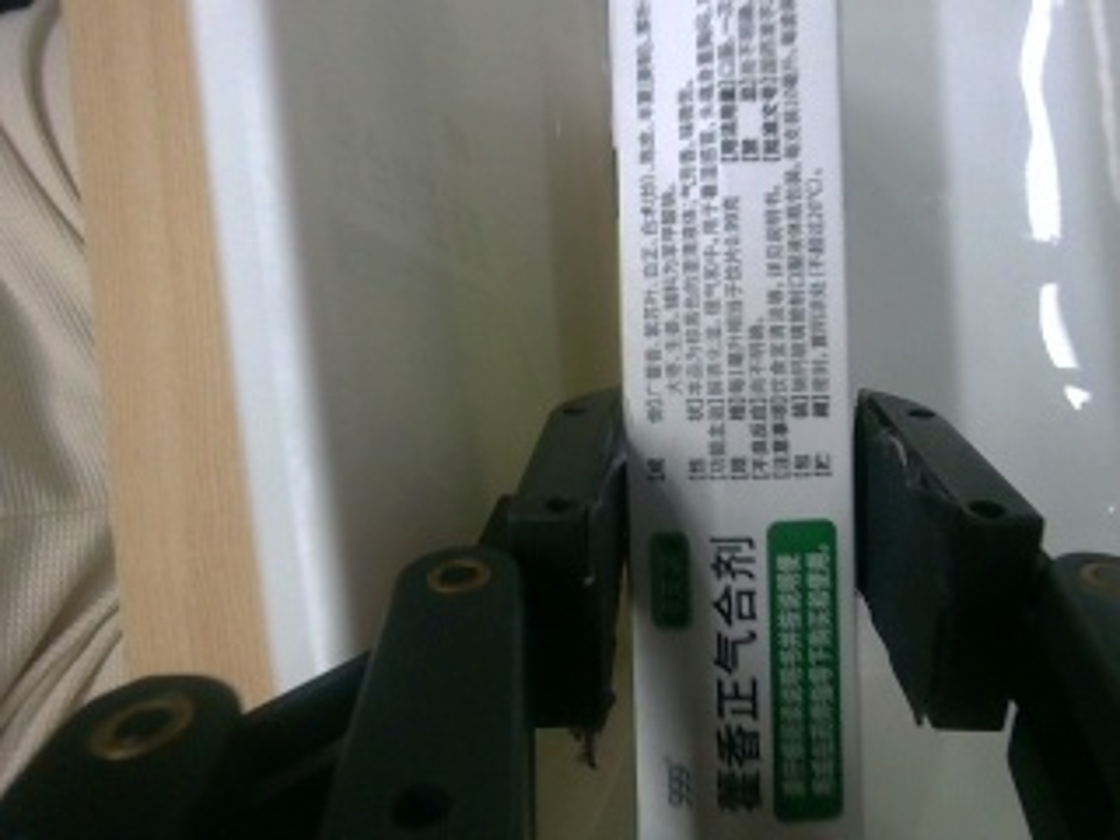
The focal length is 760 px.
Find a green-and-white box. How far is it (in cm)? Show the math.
Pixel: (722, 61)
Endpoints: (629, 422), (849, 413)
Span in pixels = sqrt((849 - 629)**2 + (422 - 413)**2) = 220 px
Real span ~ 2.6 cm
Distance from the camera = focal length * real span / span in pixels = 760 * 2.6 / 220 = 9.0 cm
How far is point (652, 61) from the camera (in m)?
0.089
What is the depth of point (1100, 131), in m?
0.174
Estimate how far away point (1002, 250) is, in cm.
17.8
